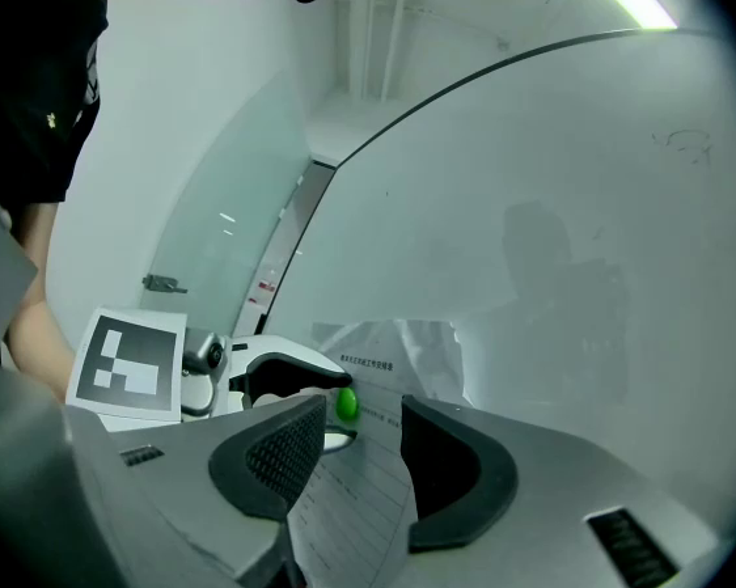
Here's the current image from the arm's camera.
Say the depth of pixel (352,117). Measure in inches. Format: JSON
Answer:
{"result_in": 62.5}
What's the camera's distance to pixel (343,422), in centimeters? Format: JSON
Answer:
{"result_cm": 16.2}
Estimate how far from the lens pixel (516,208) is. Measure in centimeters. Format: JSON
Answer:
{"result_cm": 11.2}
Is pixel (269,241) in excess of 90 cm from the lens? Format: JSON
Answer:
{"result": true}
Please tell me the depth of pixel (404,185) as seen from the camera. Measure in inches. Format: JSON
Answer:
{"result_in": 9.3}
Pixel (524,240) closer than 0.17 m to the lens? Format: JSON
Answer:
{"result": true}
